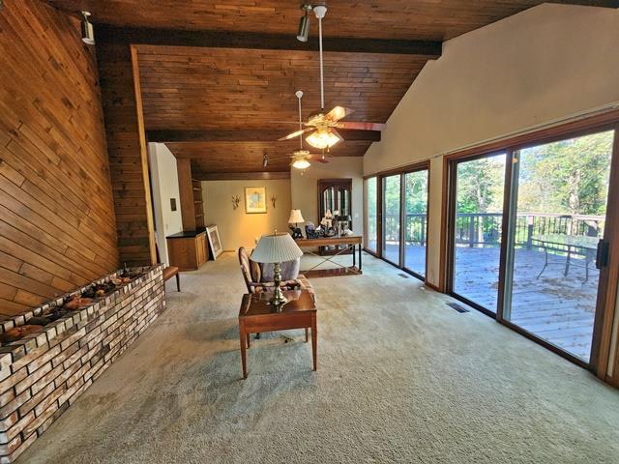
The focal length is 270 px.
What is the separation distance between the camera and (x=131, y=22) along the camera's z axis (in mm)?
3223

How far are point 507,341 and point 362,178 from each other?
5.40 m

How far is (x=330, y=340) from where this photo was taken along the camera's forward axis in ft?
9.29

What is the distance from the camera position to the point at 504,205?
3031 millimetres

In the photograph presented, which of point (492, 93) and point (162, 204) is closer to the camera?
point (492, 93)

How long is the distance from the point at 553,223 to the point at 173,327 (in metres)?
4.28

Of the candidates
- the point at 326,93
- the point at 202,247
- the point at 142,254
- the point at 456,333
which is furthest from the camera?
the point at 202,247

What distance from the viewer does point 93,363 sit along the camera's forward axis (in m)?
2.33

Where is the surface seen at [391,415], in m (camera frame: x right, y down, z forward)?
(0.57, 1.27, 1.85)

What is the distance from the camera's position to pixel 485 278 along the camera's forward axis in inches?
148

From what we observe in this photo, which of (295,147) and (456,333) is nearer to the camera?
(456,333)

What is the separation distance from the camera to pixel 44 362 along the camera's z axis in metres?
1.87

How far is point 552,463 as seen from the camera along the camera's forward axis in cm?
150

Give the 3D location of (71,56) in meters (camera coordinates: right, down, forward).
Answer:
(-2.53, -1.87, 2.84)

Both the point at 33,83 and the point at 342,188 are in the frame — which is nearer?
the point at 33,83

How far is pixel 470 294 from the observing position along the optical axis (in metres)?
3.77

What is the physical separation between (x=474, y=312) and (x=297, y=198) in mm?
5116

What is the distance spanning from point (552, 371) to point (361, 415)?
68.8 inches

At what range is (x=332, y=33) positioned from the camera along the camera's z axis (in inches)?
141

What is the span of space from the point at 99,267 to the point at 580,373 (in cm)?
491

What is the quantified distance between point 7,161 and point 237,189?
6.07 m

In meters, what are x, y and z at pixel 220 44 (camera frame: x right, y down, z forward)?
(-1.18, -2.46, 3.51)

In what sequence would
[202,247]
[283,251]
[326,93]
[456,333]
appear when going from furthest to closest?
1. [202,247]
2. [326,93]
3. [456,333]
4. [283,251]
